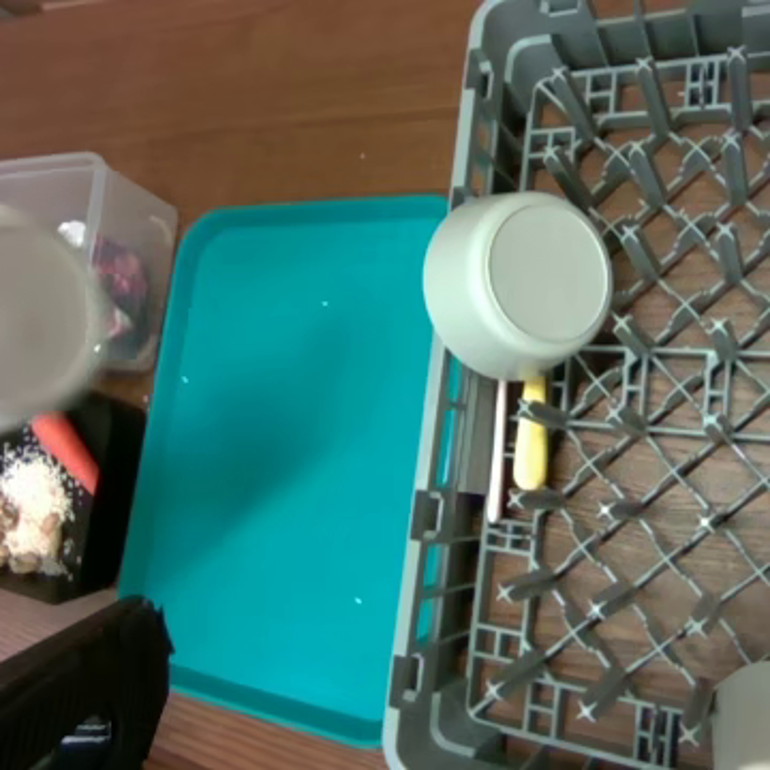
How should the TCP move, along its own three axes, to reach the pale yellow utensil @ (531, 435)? 2.4 centimetres to the right / 14.7 centimetres down / 32.4 centimetres forward.
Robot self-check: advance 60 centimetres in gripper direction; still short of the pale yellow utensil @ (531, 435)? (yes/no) No.
